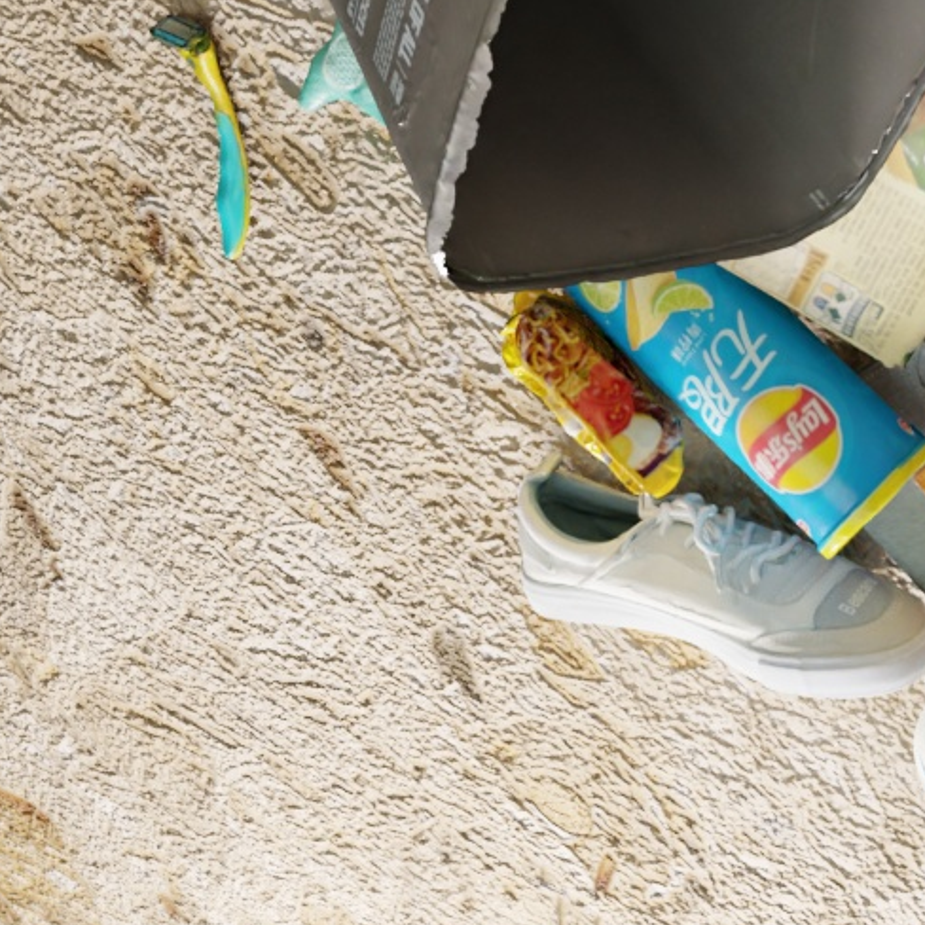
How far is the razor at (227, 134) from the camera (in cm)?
91.1
